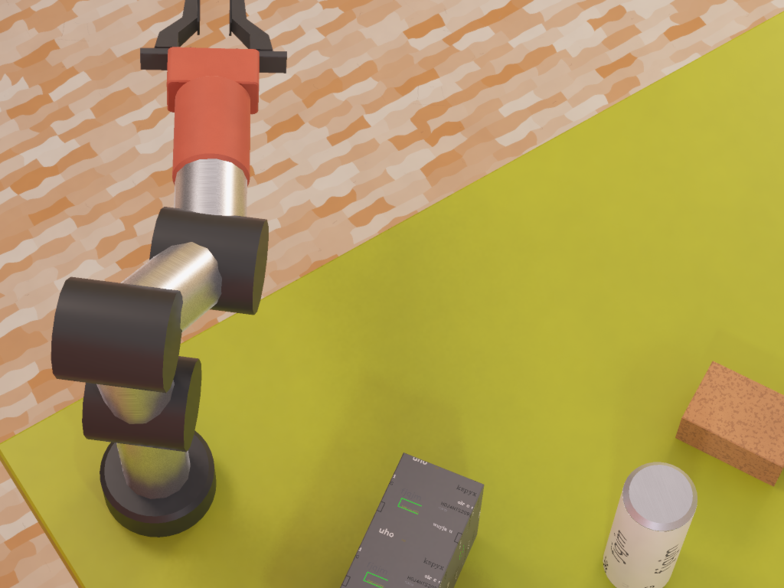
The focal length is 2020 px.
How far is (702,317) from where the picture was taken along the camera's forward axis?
1648 mm

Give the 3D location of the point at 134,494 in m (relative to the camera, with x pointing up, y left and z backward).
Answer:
(-0.151, 0.194, -1.523)

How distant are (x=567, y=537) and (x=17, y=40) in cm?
136.1

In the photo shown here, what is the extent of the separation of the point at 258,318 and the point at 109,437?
25.4cm

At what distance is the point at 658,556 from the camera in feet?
4.77

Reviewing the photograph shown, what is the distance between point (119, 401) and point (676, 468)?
1.300ft

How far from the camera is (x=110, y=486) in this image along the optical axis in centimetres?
152.6

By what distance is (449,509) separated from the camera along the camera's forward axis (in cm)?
145.6

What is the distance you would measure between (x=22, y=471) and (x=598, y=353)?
1.529 ft

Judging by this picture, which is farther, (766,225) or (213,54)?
(766,225)

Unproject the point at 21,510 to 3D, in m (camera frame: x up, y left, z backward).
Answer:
(-0.248, 0.424, -2.317)

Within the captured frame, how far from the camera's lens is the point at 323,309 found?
1.65 metres

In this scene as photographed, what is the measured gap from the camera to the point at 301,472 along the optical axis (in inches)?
61.94

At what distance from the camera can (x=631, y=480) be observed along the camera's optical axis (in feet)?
4.69

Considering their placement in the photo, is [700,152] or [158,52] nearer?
[158,52]

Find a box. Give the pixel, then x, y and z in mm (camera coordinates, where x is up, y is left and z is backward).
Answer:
(736, 423), at (-100, -266, -1559)

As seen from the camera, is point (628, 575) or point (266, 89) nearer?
point (628, 575)

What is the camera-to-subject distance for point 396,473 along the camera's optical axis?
4.822ft
